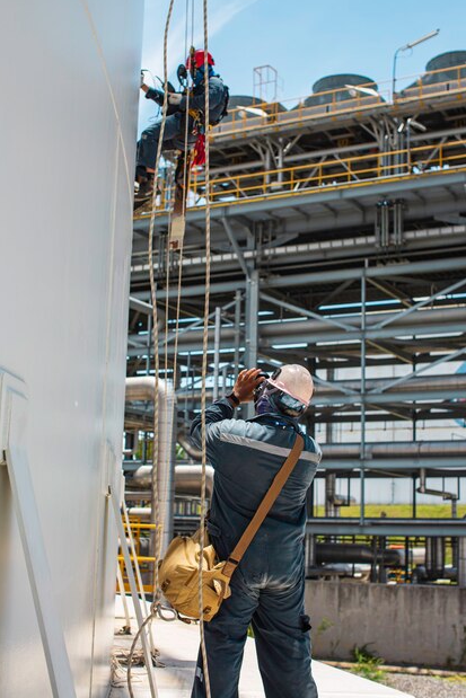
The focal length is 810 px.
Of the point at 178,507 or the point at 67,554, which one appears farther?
the point at 178,507

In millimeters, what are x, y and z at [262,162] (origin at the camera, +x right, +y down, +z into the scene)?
(838, -5318, 23161)

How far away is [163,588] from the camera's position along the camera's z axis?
3186mm

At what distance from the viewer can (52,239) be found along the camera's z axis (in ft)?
6.21

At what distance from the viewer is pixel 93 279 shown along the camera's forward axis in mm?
2587

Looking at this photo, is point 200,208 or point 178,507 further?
point 178,507

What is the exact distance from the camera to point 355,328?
18124 mm

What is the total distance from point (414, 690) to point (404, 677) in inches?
46.8

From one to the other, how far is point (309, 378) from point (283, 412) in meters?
0.18

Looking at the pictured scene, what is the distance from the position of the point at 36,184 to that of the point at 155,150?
4.87 metres

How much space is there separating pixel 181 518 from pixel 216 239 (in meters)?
7.35

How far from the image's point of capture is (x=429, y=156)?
22.6 metres

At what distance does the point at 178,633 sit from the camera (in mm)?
6180

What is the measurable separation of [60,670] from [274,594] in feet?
5.81

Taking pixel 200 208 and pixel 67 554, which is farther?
pixel 200 208

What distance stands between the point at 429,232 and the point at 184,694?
15.2 m

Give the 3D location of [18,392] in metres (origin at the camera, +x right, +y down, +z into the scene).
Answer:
(-0.44, 0.09, 1.66)

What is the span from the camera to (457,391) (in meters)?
17.2

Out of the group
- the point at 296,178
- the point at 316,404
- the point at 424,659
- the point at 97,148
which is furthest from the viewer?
the point at 296,178

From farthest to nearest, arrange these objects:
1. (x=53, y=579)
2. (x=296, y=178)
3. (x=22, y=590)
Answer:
(x=296, y=178), (x=53, y=579), (x=22, y=590)

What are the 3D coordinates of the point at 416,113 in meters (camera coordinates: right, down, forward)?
(4.66, -5.97, 20.53)

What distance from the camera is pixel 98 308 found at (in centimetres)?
276

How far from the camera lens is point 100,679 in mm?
3435
